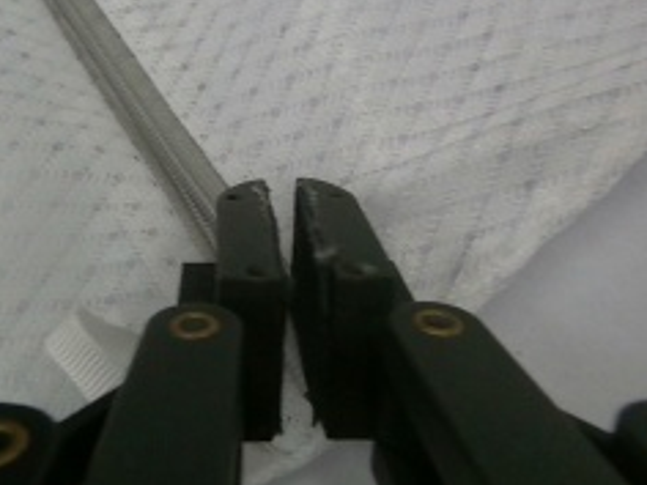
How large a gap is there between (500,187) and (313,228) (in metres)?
0.034

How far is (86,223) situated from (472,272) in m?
0.066

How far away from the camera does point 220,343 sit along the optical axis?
66mm

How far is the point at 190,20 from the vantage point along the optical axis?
0.449 feet

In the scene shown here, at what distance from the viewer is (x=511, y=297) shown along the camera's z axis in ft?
0.334

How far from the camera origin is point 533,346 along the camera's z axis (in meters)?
0.107

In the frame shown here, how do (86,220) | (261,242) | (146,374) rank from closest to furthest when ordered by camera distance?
(146,374) < (261,242) < (86,220)

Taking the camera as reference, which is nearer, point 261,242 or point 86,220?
point 261,242

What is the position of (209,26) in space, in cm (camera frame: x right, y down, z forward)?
(-2.7, -5.1, 13.6)

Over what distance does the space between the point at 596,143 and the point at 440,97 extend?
2.9cm

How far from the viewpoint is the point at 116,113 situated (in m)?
0.116

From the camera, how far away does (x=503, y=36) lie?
4.96 inches

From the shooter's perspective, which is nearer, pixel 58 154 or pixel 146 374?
pixel 146 374

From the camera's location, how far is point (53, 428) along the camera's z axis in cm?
5.6

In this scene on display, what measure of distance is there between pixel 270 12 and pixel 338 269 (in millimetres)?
84

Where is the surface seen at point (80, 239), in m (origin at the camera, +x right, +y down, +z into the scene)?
(-0.044, 0.000, 0.102)

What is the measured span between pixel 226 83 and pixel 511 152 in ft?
0.185

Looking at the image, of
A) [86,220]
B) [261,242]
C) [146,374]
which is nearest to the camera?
[146,374]

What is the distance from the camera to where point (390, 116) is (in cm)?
10.7

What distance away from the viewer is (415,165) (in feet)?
0.334

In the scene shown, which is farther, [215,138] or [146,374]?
[215,138]

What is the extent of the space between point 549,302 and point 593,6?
0.204ft

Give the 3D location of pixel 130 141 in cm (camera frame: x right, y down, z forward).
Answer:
(-3.8, -2.0, 11.3)
